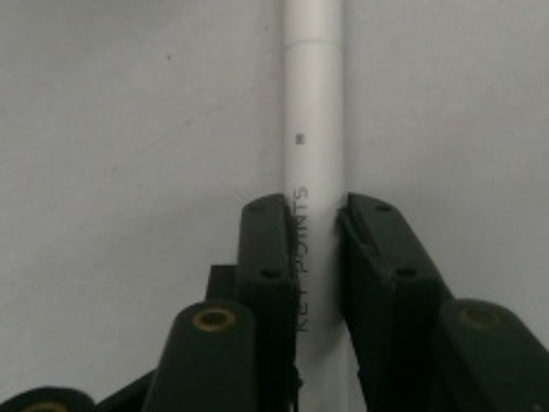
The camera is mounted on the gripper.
Please verify whether the lens is less than 30 cm from point (105,266). True or false?
=> True
Check whether point (138,17) lies at a greater depth than point (408,297). True or false?
=> True
point (162,219) vs point (403,235), which is further away
=> Point (162,219) is farther.
distance from camera to point (292,107)?
=> Depth: 9 cm.
Estimate the camera's range to point (98,126).
=> It's roughly 11 cm from the lens.
Give the 3D distance separating point (408,297) and point (292,107).
=> roughly 4 cm
